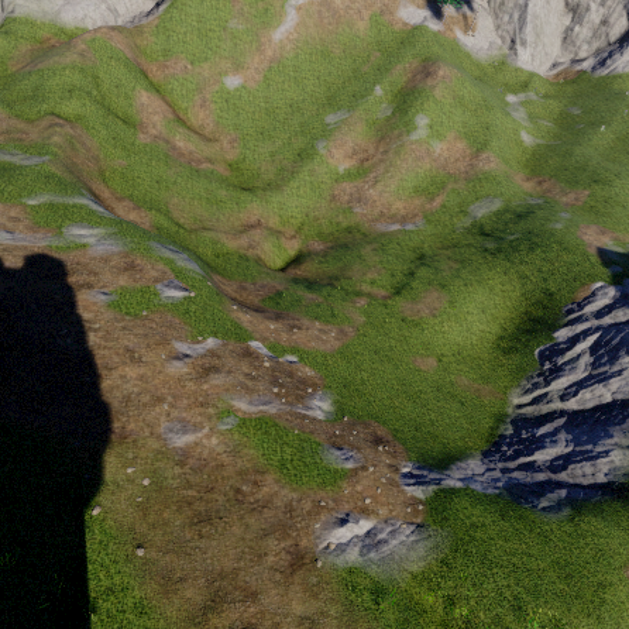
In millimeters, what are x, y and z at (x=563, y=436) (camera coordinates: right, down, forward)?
(14332, 7064, 24536)

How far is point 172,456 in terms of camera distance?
1766cm

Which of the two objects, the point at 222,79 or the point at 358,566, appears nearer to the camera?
the point at 358,566

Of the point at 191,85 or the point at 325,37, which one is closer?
the point at 191,85

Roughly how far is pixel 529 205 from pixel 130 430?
41177 millimetres

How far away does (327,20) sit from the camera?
56.4 meters

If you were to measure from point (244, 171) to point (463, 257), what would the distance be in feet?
76.7

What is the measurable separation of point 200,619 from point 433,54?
60242 mm

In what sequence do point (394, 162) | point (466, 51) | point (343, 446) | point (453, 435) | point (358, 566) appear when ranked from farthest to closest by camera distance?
point (466, 51), point (394, 162), point (453, 435), point (343, 446), point (358, 566)

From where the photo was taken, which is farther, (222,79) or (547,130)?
(547,130)

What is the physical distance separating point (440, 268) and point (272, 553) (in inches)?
1129

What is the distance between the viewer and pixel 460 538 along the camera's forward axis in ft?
55.7

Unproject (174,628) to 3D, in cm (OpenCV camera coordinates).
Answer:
(-412, 926, 1255)

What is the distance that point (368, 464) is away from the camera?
1987 centimetres

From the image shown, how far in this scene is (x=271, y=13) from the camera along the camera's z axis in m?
54.1

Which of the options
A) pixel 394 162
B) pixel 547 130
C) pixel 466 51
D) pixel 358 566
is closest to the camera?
pixel 358 566

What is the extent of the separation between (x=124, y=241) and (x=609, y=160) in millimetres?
49071

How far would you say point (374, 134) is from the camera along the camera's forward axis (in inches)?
1983

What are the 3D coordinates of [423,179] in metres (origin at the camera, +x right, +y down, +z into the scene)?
(11.38, -13.52, 47.64)

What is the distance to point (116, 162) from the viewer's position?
39455mm

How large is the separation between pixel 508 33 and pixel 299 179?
127 feet

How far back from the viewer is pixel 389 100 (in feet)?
172

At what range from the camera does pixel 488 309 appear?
35.2 m
